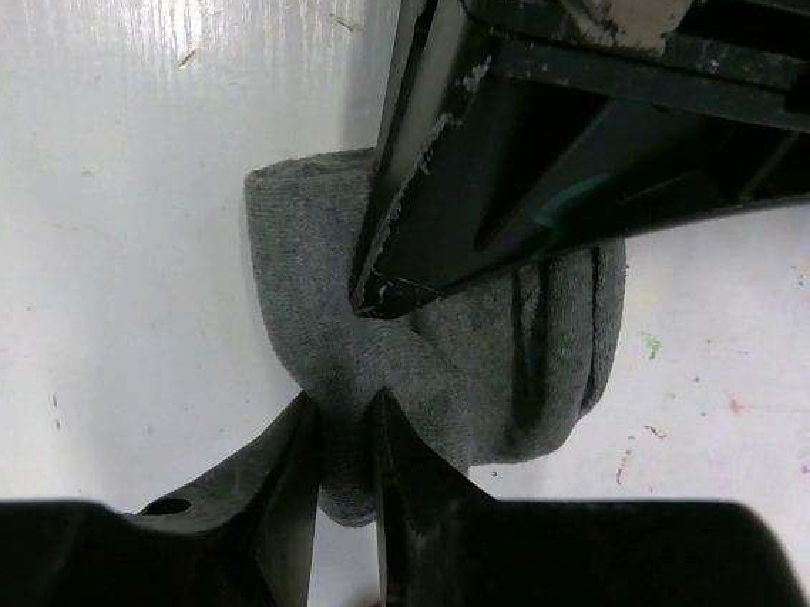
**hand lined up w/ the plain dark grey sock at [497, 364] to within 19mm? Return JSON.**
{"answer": false}

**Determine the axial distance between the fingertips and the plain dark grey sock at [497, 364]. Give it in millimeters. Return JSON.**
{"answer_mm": 11}

